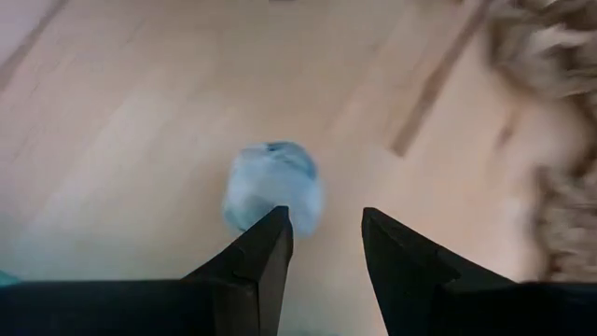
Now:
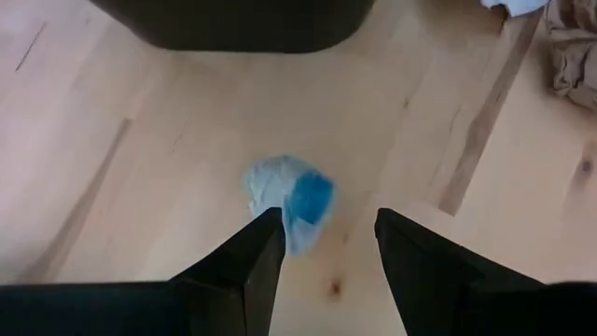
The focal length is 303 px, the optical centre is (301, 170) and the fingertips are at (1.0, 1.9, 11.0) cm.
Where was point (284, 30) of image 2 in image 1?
out of view
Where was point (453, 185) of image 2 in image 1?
[405, 131]
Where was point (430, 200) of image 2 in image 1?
[383, 143]
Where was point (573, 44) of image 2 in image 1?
[517, 25]
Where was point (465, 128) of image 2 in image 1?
[421, 81]
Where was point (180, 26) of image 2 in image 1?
out of view
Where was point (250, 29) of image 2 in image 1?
out of view
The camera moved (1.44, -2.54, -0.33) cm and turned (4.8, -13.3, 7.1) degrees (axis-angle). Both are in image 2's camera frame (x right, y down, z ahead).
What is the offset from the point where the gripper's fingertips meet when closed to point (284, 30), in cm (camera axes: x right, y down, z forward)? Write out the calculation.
In image 1: out of view, so can't triangulate
Depth by eye ≈ 14.3 cm
Right of the camera = (x − centre x) × depth ÷ focal length = (284 − 301) × 14.3 ÷ 303 = -0.8 cm
Down from the camera = (y − centre y) × depth ÷ focal length = (30 − 170) × 14.3 ÷ 303 = -6.6 cm
From the fingertips = (right, down, depth) − fingertips = (-0.8, -6.6, 14.3) − (1.0, 1.9, 11.0) = (-1.8, -8.5, 3.3) cm
Between the fingers? no
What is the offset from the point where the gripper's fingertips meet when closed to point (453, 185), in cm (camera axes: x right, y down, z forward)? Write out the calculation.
In image 1: (405, 131)
Lens distortion: small
Corrected for the turn = (405, 131) rotated by (-4.8, 13.3, -7.1) degrees = (486, 135)
Shift in y = 135 − 185 = -50 px
Pixels from centre = 135 − 170 = -35 px
Depth = (focal length × move down − pixels from centre × move ahead) ÷ shift = (303 × (-2.54) − (-35) × (-0.33)) ÷ (-50) = (-769.62 − 11.55) ÷ (-50) = -781.17 ÷ (-50) = 15.6 cm
Right of the camera = (x − centre x) × depth ÷ focal length = (453 − 301) × 15.6 ÷ 303 = 7.8 cm
Down from the camera = (y − centre y) × depth ÷ focal length = (185 − 170) × 15.6 ÷ 303 = 0.8 cm
From the fingertips = (right, down, depth) − fingertips = (7.8, 0.8, 15.6) − (1.0, 1.9, 11.0) = (6.8, -1.1, 4.6) cm
Between the fingers? no
